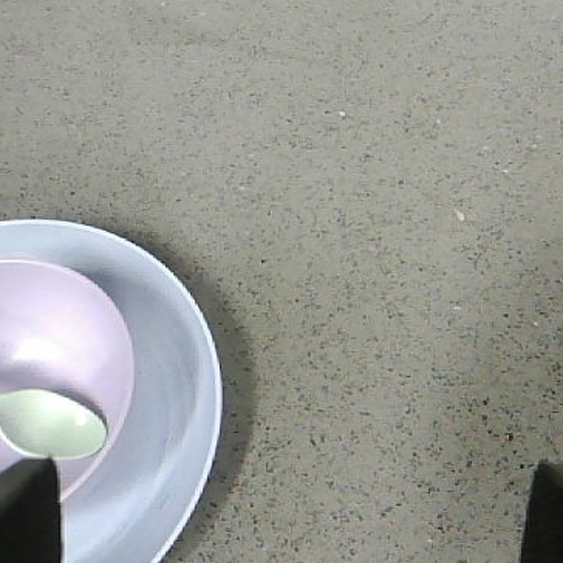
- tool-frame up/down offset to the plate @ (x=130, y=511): Down: 14.4cm
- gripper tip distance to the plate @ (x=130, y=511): 26.9cm
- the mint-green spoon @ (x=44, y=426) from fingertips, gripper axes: Left: 12.4cm, down: 10.9cm, forward: 23.5cm
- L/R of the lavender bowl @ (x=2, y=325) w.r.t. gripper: Left
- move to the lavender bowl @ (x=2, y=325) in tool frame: Left: 15.5cm, down: 7.3cm, forward: 27.9cm
